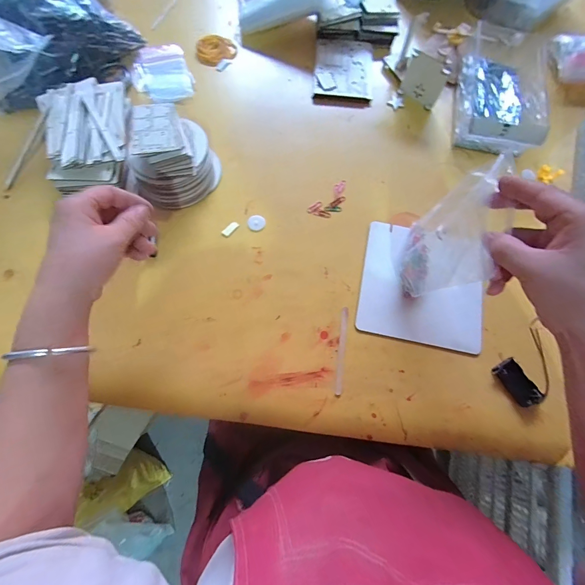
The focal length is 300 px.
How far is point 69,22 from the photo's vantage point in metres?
0.513

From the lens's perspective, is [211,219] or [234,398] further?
[211,219]

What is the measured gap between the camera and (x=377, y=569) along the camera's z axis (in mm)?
197

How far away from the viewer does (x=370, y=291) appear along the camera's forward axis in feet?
1.482

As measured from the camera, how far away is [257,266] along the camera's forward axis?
463mm

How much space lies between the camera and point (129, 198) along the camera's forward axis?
341 millimetres

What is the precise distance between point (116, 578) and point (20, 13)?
77.9 centimetres

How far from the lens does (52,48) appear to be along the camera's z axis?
519 mm

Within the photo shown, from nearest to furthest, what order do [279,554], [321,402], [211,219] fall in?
[279,554], [321,402], [211,219]

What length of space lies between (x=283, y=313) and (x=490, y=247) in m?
0.265

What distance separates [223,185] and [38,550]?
47.4 centimetres

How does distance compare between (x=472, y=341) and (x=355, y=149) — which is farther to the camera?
(x=355, y=149)

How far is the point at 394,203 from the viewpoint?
505 mm

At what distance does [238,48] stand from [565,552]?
101.1cm

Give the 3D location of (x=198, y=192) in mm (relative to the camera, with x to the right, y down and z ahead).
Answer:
(-152, -163, 489)

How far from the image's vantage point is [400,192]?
51.4 cm

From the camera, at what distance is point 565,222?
0.244 metres

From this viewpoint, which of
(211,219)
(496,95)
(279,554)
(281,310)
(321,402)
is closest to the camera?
(279,554)

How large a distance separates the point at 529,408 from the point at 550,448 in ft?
0.171

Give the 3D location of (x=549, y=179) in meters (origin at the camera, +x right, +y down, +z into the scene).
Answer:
(0.448, -0.197, 0.525)

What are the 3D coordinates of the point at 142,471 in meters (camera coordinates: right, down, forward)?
(-0.478, 0.570, 0.958)

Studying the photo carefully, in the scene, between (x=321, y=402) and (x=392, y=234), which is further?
(x=392, y=234)

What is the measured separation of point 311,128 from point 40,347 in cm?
50.0
